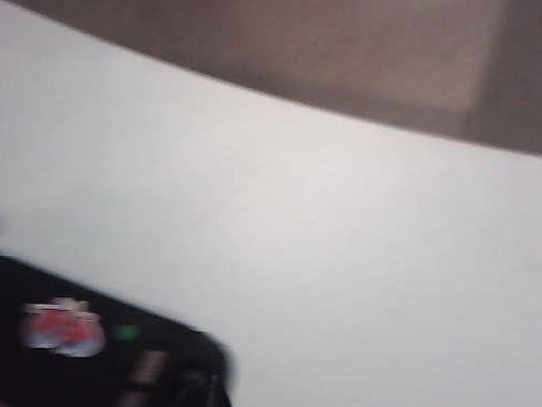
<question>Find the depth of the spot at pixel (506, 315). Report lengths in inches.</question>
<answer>13.8 inches.</answer>
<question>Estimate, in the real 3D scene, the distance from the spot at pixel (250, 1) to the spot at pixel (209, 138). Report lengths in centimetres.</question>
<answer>125.1 centimetres.</answer>
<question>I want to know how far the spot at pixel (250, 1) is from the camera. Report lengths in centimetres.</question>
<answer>152.2 centimetres.</answer>
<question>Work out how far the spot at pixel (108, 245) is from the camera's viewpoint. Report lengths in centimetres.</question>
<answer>35.9 centimetres.</answer>
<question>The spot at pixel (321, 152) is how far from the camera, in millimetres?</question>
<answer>403 millimetres.</answer>
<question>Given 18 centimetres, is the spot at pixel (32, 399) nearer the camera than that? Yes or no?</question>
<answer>No.</answer>
